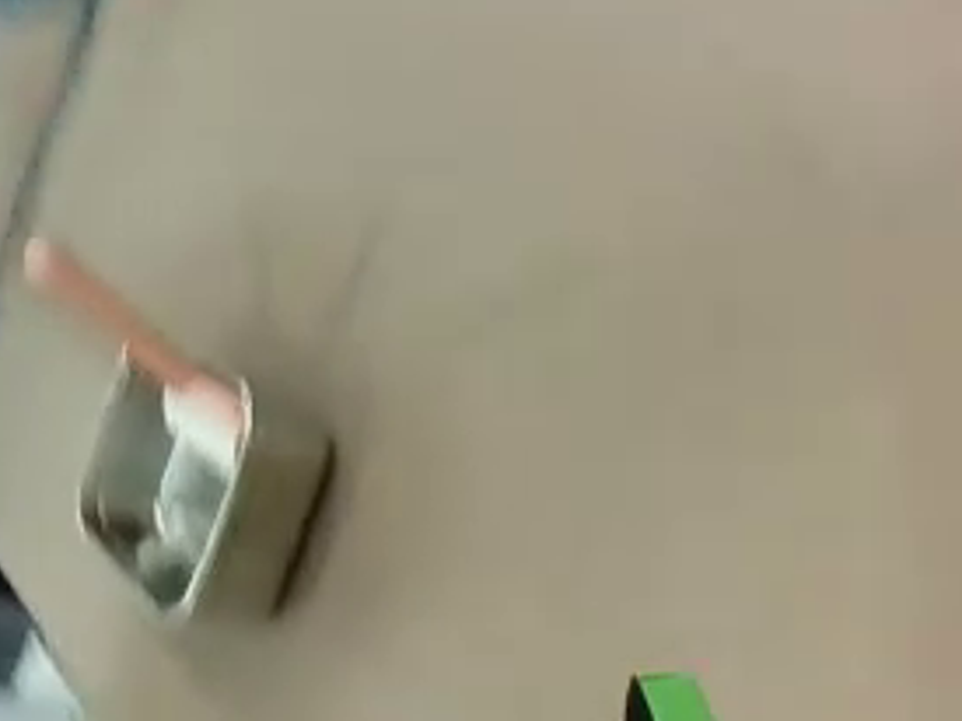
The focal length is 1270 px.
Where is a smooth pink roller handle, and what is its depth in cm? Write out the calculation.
Location: (61, 278)
Edge pixels: (25, 250), (244, 425)
Apparent size = √((244 - 25)² + (425 - 250)²) = 280 px
Physical size ≈ 13.8 cm
Distance from the camera = focal length · physical size / apparent size = 1270 · 13.8 / 280 = 62.6 cm
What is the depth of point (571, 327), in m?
0.51
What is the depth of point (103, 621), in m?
0.81
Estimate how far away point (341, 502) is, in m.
0.62
